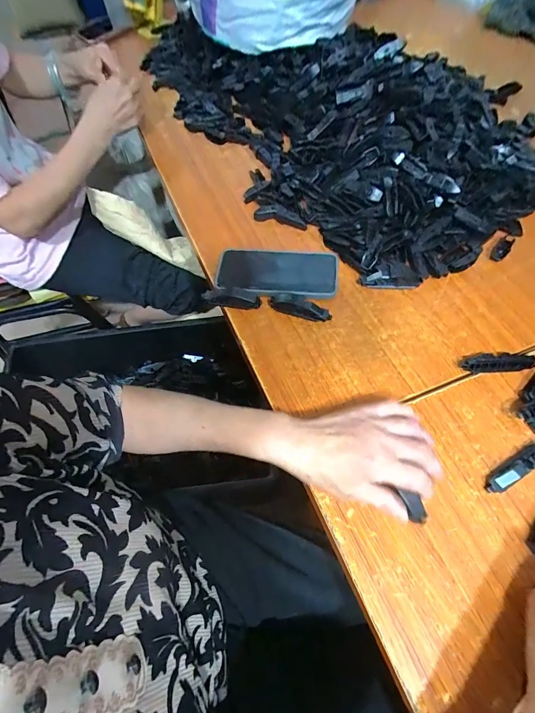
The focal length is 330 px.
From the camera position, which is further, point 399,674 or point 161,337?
point 161,337

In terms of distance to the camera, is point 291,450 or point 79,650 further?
point 291,450

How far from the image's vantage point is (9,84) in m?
0.713

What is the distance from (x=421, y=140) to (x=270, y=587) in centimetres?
62.1

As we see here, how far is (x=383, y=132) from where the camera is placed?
536mm

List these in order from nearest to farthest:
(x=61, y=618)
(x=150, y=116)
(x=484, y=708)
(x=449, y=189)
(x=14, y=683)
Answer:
(x=14, y=683), (x=61, y=618), (x=484, y=708), (x=449, y=189), (x=150, y=116)

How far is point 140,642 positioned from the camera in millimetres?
211

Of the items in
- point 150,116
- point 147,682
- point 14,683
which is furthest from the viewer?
point 150,116

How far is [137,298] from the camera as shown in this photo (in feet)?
2.598

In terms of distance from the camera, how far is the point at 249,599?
13.73 inches

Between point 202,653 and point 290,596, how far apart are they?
0.120 meters

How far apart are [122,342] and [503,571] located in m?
0.819

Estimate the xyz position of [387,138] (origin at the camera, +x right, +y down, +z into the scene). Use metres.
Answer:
(0.167, -0.301, 0.532)

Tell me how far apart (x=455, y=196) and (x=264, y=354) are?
1.151 ft

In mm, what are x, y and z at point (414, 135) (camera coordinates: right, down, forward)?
(202, -298, 523)

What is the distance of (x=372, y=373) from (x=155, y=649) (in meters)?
0.342

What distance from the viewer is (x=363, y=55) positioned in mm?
645

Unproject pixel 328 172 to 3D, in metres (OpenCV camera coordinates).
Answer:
(0.091, -0.273, 0.564)

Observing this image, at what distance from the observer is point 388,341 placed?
1.419ft

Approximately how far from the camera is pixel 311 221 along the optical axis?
1.780 feet

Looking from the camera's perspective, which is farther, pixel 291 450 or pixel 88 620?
pixel 291 450

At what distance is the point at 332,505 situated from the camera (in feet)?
1.067

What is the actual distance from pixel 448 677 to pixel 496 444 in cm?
22.4
